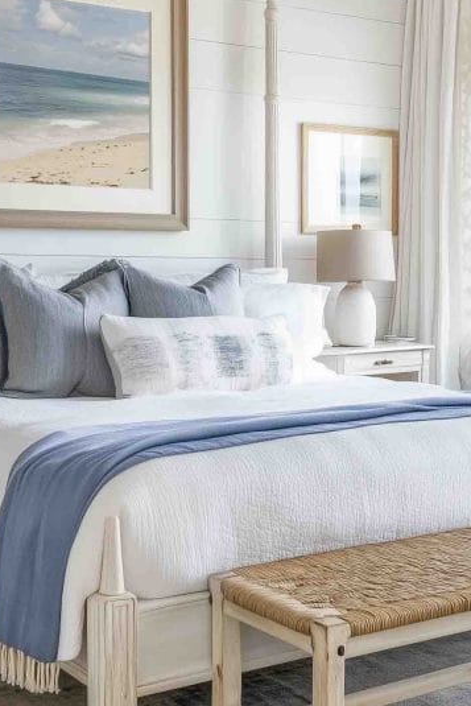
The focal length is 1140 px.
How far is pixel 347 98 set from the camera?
5.42 meters

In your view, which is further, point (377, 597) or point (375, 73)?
point (375, 73)

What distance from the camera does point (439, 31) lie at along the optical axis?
536 cm

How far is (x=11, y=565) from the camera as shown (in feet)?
8.22

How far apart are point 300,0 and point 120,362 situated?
7.94 feet

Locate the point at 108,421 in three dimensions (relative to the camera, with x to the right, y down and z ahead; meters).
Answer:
(-0.32, 0.17, 2.95)

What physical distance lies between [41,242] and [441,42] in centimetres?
219

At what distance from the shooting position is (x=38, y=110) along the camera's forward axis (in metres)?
4.51

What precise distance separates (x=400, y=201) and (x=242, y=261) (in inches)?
39.0

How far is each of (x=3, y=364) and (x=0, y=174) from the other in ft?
3.32

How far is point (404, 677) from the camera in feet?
9.56

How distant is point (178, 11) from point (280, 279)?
4.04 feet

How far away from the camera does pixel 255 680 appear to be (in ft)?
9.58

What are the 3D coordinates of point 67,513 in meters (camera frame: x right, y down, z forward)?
(-0.34, 0.33, 2.36)

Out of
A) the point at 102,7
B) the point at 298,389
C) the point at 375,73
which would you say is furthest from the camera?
the point at 375,73

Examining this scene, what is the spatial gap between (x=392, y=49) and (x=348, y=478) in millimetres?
3488

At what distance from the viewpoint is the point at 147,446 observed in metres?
2.48

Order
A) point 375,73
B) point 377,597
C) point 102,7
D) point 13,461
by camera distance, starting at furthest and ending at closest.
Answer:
1. point 375,73
2. point 102,7
3. point 13,461
4. point 377,597

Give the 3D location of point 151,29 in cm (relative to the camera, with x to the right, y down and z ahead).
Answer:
(-36, -136, 477)

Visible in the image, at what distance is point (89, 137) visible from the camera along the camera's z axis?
183 inches

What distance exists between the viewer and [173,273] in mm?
4887

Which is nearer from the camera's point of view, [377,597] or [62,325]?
[377,597]

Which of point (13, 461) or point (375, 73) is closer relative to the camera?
point (13, 461)
